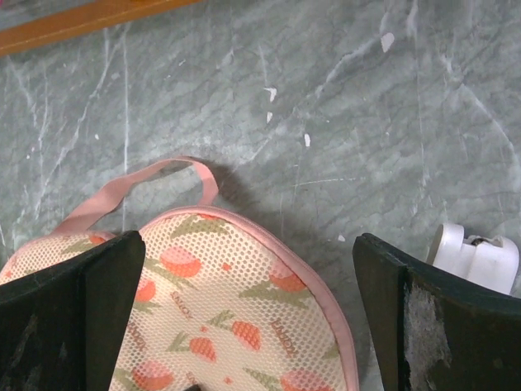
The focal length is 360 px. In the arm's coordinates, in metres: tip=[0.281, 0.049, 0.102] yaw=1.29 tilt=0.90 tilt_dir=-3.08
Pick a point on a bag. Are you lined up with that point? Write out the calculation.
Bag: pixel (239, 330)
Where the gripper would land, going straight down: (312, 219)
Gap right in the picture ~ -0.030 m
Gap up in the picture ~ -0.062 m
Picture right, in the arm's axes = (cos(yaw), sin(yaw)) = (cos(1.29), sin(1.29)) = (0.277, 0.961)
Picture up, in the arm's axes = (-sin(yaw), cos(yaw)) = (-0.961, 0.277)
Move = gap right * picture right + gap up * picture up = -0.030 * (0.277, 0.961) + (-0.062) * (-0.961, 0.277) = (0.051, -0.046) m
Target = tip + move = (0.281, 0.049) + (0.051, -0.046) = (0.332, 0.003) m
Distance to move = sqrt(0.051**2 + (-0.046)**2) = 0.069 m
Lined up (within 0.02 m)? 0.069 >= 0.02, so no
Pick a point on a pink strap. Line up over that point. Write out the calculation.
Pink strap: pixel (102, 202)
Where the gripper would land, going straight down: (312, 219)
Gap right in the picture ~ -0.185 m
Gap up in the picture ~ 0.008 m
Picture right, in the arm's axes = (cos(yaw), sin(yaw)) = (cos(1.29), sin(1.29)) = (0.277, 0.961)
Picture up, in the arm's axes = (-sin(yaw), cos(yaw)) = (-0.961, 0.277)
Move = gap right * picture right + gap up * picture up = -0.185 * (0.277, 0.961) + 0.008 * (-0.961, 0.277) = (-0.059, -0.176) m
Target = tip + move = (0.281, 0.049) + (-0.059, -0.176) = (0.222, -0.127) m
Distance to move = sqrt((-0.059)**2 + (-0.176)**2) = 0.186 m
Lined up to begin with (within 0.02 m)? 0.186 >= 0.02, so no
